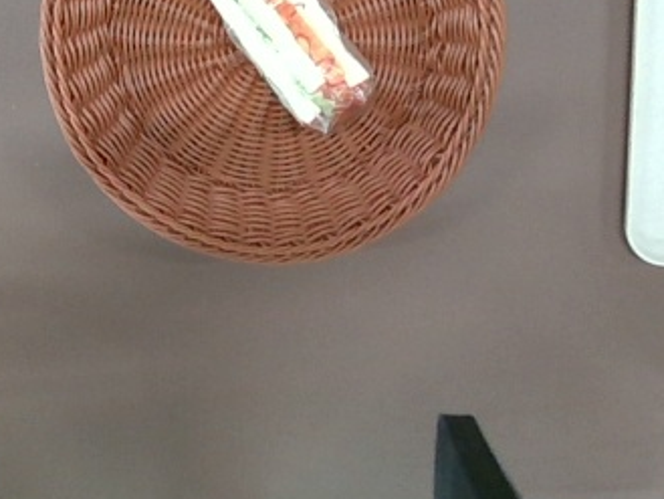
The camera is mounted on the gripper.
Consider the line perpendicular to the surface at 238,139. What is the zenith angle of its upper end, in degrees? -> 1
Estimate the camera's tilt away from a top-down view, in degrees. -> 21
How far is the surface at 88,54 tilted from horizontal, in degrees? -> 59
